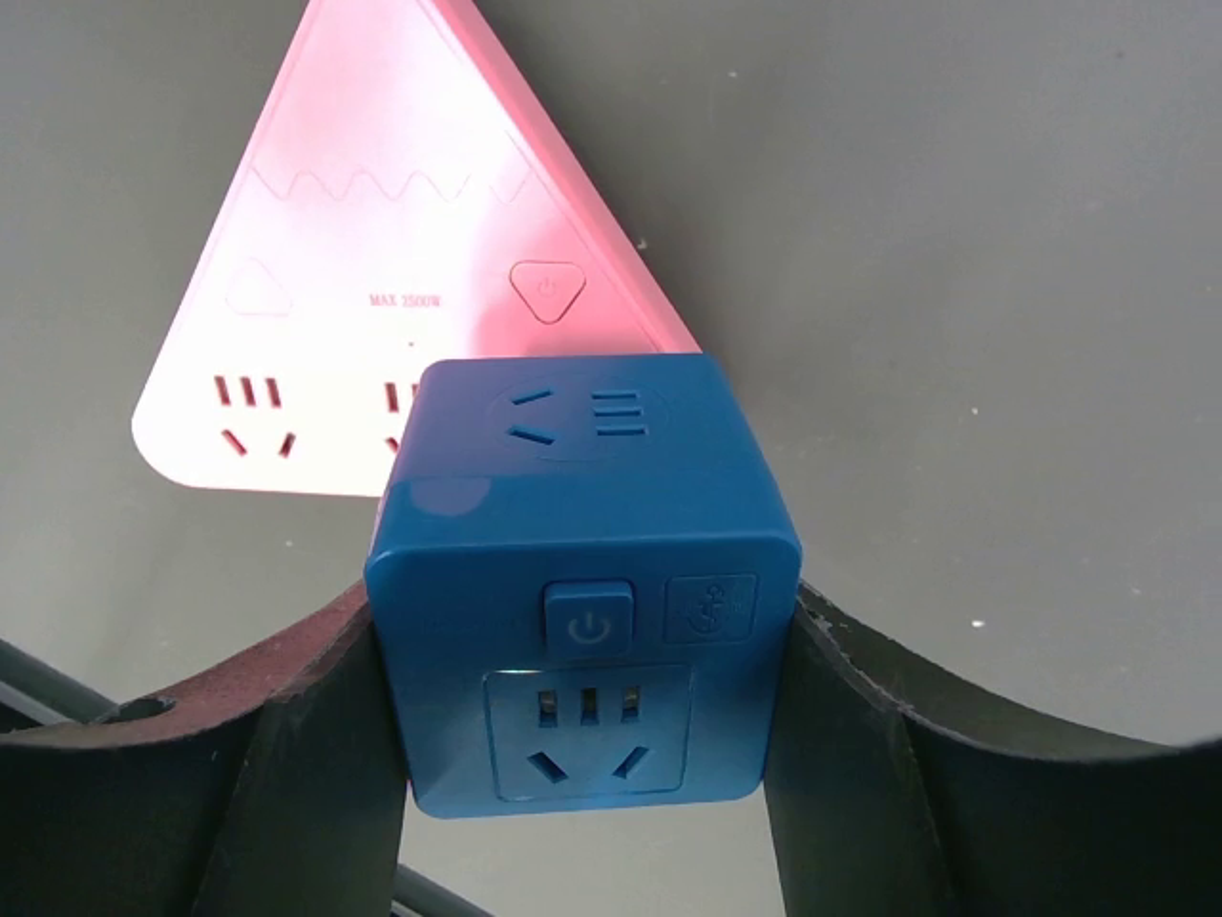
**Is it true that the pink triangular power strip is anywhere but the right half of the image?**
yes

**If the arm drove the camera straight at either of the blue cube socket or the pink triangular power strip at the same speed, which would leave less time to stop before impact?**
the blue cube socket

**Sweeping upward from the bottom border of the picture, would the blue cube socket be reached after the pink triangular power strip?**
no

**Which way should the camera pan to push the pink triangular power strip out of the frame as quickly as possible: left or right?**
right

